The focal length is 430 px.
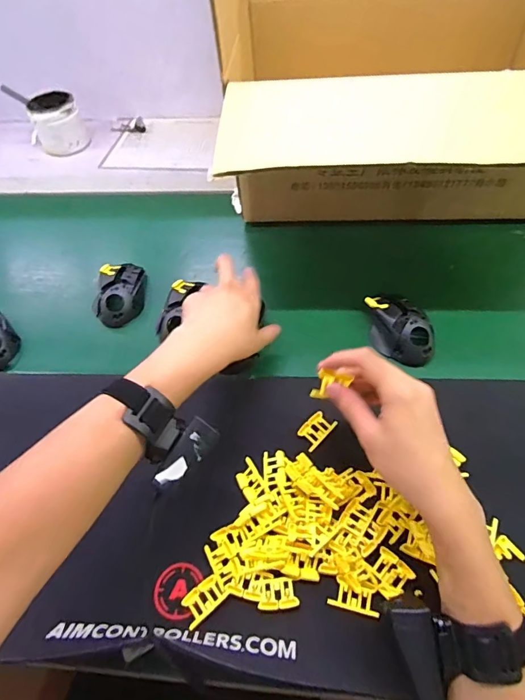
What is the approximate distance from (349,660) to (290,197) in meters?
0.588

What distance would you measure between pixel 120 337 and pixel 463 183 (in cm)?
55.1

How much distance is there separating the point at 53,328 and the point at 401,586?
1.792 ft

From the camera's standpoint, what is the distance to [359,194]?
2.141 ft

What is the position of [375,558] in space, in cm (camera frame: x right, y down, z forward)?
(10.7, 19.7, 40.4)

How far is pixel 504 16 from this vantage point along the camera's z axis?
0.776m

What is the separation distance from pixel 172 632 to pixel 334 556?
0.158m

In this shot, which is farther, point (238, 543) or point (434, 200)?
point (434, 200)

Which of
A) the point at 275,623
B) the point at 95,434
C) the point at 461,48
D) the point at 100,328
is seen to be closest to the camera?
the point at 95,434

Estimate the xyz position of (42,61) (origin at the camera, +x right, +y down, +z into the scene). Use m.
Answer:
(-0.523, -0.687, 1.018)

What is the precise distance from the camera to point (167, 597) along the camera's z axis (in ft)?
1.318

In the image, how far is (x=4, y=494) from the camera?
28.0 centimetres

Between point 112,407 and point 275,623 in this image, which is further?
point 275,623

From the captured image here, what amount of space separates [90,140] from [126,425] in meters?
0.822

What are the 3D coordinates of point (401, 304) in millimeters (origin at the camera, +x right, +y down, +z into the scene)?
(182, -60, 560)

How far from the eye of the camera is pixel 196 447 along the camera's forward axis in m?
0.369

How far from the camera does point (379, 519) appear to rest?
417mm

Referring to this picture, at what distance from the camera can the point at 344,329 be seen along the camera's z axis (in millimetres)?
581

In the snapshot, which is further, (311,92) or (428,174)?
(428,174)

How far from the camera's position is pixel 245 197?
2.212 feet

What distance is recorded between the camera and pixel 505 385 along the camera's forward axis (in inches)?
22.64

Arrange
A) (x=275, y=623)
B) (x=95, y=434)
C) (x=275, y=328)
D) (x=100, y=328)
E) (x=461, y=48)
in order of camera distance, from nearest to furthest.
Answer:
(x=95, y=434), (x=275, y=623), (x=275, y=328), (x=100, y=328), (x=461, y=48)

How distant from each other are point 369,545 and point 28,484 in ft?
0.986
